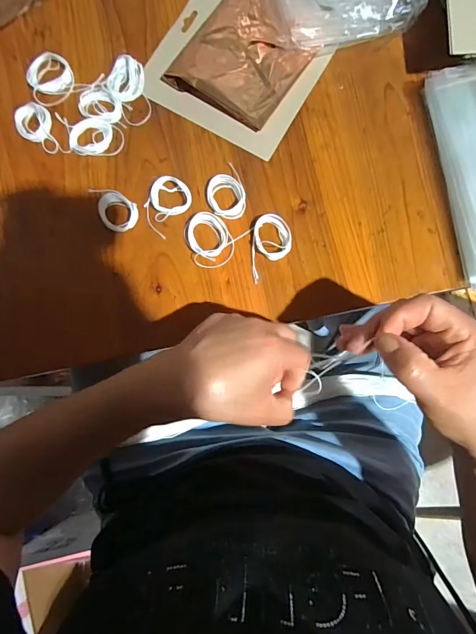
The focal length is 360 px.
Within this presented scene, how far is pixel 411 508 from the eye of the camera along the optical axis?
1.463ft

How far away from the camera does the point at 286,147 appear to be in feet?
1.188

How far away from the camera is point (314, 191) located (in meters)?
0.357

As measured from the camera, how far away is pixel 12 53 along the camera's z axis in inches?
14.91

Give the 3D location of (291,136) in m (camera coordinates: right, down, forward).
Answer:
(0.053, -0.181, 0.363)

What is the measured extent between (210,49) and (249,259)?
0.213 meters

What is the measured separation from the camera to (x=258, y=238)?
0.344m

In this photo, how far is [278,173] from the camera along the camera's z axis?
360 millimetres

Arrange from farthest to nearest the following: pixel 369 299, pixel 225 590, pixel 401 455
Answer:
1. pixel 401 455
2. pixel 369 299
3. pixel 225 590

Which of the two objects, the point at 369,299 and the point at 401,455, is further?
the point at 401,455

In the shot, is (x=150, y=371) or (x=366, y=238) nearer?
(x=150, y=371)

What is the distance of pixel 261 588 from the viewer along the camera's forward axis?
241mm

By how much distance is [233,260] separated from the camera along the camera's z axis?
0.351 meters

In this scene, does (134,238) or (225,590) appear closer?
(225,590)

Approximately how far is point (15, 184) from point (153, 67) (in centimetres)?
18.4

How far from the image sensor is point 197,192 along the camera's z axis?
1.179ft

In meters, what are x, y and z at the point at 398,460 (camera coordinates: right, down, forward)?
(0.202, 0.181, 0.456)

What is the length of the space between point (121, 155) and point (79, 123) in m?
0.052

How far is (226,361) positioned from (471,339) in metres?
0.157

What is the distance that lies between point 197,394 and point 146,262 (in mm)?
167

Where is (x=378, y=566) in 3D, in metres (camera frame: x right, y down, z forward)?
(0.100, 0.178, 0.259)

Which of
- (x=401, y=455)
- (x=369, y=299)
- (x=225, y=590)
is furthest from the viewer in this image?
(x=401, y=455)

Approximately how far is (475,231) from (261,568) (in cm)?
32.6
